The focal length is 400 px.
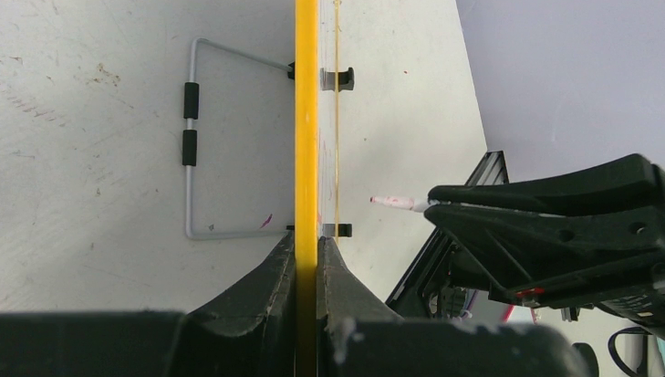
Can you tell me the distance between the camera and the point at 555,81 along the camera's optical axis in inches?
26.71

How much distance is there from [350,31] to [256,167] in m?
0.204

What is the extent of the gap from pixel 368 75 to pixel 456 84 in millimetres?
258

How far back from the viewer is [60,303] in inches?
8.89

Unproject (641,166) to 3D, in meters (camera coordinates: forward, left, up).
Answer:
(0.216, -0.168, 0.012)

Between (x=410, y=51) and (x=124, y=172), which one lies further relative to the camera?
(x=410, y=51)

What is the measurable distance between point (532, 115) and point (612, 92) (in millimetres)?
124

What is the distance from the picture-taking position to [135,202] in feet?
0.856

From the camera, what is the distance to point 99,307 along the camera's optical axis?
24.2cm

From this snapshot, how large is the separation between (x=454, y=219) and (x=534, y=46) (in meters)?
0.557

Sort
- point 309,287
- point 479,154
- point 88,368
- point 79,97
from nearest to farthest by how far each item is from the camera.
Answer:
point 88,368, point 309,287, point 79,97, point 479,154

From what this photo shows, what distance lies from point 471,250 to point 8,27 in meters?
0.304

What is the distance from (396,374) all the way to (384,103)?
480 mm

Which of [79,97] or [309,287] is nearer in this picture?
[309,287]

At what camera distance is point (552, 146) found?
73.8 cm

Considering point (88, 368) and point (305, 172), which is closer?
point (88, 368)

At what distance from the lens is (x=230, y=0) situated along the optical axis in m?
0.322

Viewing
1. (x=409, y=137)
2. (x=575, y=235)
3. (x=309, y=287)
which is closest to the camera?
(x=309, y=287)

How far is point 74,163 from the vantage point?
9.18 inches

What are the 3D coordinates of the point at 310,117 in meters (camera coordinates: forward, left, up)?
(0.110, 0.006, 0.020)

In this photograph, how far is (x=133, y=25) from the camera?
0.262 metres

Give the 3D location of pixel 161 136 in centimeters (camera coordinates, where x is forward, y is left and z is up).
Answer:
(27.6, 12.0, 3.7)

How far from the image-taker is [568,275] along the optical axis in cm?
22.9
